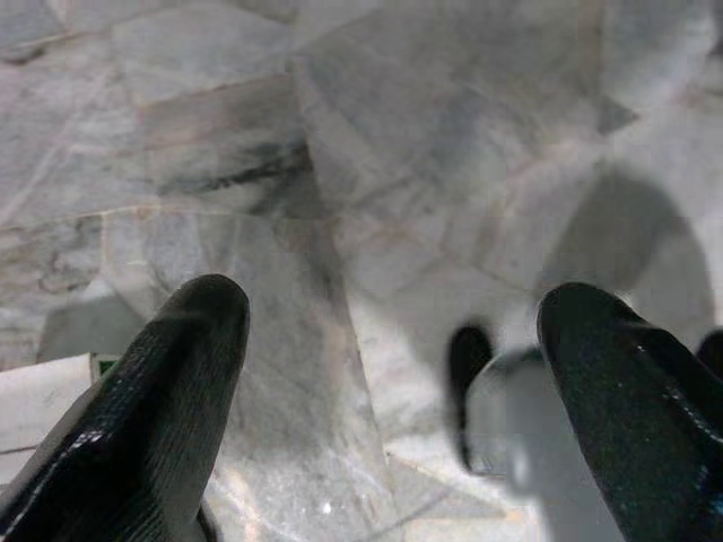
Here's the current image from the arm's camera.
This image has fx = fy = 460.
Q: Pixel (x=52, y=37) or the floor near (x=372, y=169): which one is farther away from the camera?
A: pixel (x=52, y=37)
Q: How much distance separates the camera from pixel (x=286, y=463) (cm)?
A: 69.5 centimetres
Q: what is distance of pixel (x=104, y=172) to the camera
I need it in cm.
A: 77.8 centimetres
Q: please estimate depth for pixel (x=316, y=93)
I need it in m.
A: 0.708 metres
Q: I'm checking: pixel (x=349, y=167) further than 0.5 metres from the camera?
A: yes
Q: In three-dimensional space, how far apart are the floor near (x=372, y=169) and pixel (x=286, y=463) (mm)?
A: 460 millimetres
